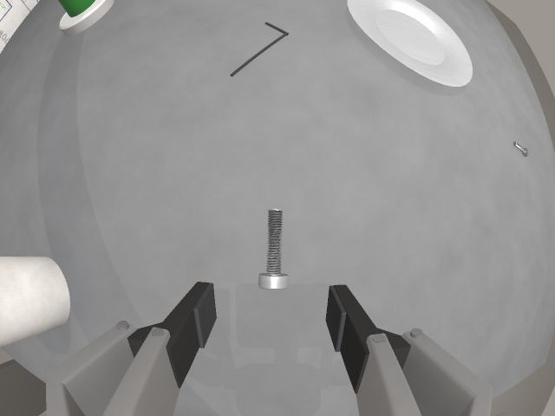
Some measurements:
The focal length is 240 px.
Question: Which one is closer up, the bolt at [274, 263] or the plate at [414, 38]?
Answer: the bolt

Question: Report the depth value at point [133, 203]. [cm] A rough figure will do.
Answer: roughly 16 cm

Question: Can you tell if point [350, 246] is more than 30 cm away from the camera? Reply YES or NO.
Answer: NO

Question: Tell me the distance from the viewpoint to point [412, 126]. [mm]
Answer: roughly 185 mm

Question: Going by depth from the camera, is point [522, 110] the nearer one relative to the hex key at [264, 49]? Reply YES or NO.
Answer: NO

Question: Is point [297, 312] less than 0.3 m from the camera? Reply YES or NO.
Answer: YES

